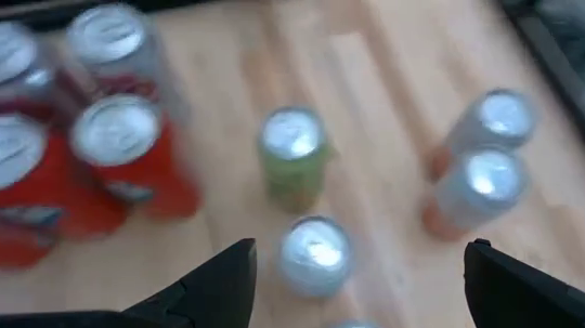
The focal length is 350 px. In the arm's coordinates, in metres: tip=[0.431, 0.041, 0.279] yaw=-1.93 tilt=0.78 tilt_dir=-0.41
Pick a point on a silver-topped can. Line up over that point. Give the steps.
Silver-topped can: pixel (315, 263)
Where the gripper would land: (328, 321)
Offset right in the image ≈ -0.015 m
Offset up in the image ≈ 0.033 m
Image right, in the arm's axes = (cos(yaw), sin(yaw)) = (cos(-1.93), sin(-1.93)) = (-0.352, -0.936)
Image up, in the arm's axes = (-sin(yaw), cos(yaw)) = (0.936, -0.352)
Move = offset right × image right + offset up × image up = -0.015 × (-0.352, -0.936) + 0.033 × (0.936, -0.352) = (0.036, 0.002) m
Target = tip + move = (0.431, 0.041) + (0.036, 0.002) = (0.467, 0.043) m
Distance to move = √(0.036² + 0.002²) = 0.036 m
Already lined up (within 0.02 m)? 0.036 ≥ 0.02, so no
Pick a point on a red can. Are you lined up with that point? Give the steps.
Red can: pixel (38, 194)
Where the gripper would land: (328, 321)
Offset right in the image ≈ -0.210 m
Offset up in the image ≈ 0.070 m
Image right, in the arm's axes = (cos(yaw), sin(yaw)) = (cos(-1.93), sin(-1.93)) = (-0.352, -0.936)
Image up, in the arm's axes = (-sin(yaw), cos(yaw)) = (0.936, -0.352)
Move = offset right × image right + offset up × image up = -0.210 × (-0.352, -0.936) + 0.070 × (0.936, -0.352) = (0.139, 0.172) m
Target = tip + move = (0.431, 0.041) + (0.139, 0.172) = (0.570, 0.213) m
Distance to move = √(0.139² + 0.172²) = 0.221 m
Lined up (within 0.02 m)? 0.221 ≥ 0.02, so no
